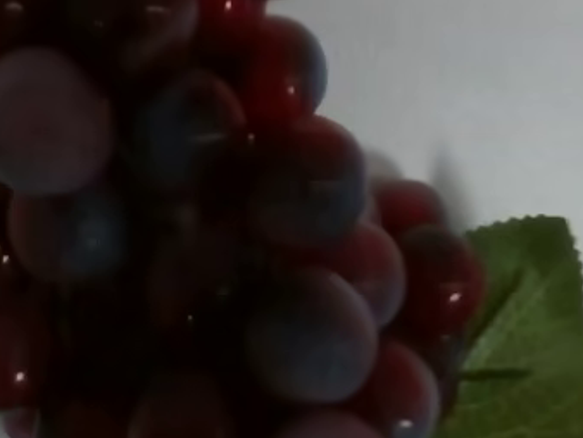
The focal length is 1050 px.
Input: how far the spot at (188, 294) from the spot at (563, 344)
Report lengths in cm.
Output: 8.6 centimeters
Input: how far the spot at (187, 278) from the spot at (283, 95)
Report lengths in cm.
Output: 3.1 centimeters
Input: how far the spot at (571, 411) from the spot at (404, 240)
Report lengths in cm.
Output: 5.1 centimeters
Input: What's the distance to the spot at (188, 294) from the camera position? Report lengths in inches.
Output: 5.7 inches
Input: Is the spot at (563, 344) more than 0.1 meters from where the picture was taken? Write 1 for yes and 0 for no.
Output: 1
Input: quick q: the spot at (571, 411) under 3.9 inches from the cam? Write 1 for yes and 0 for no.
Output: 0
